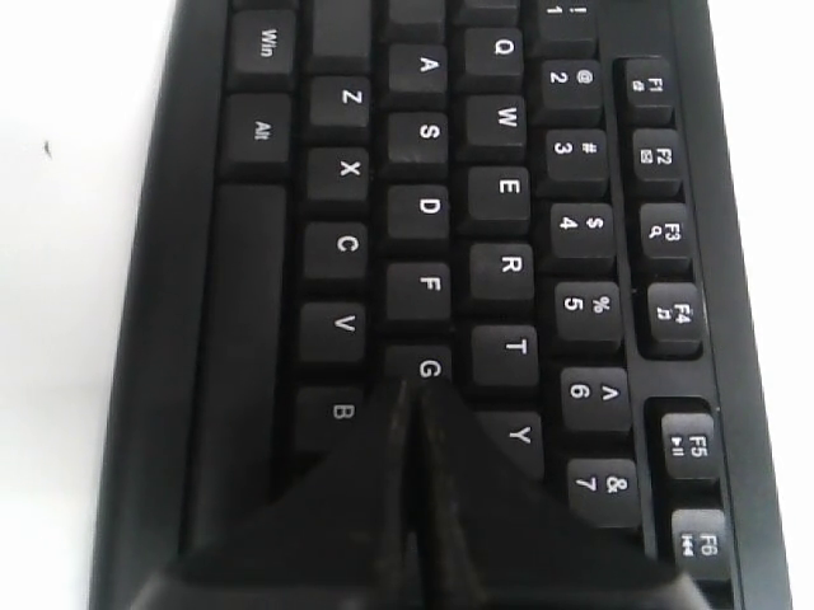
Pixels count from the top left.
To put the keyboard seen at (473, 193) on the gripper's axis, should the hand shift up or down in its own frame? up
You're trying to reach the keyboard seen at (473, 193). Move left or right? right
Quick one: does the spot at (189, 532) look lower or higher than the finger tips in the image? lower
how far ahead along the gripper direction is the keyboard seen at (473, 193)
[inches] about 1.7 in
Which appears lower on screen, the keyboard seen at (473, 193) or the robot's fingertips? the robot's fingertips
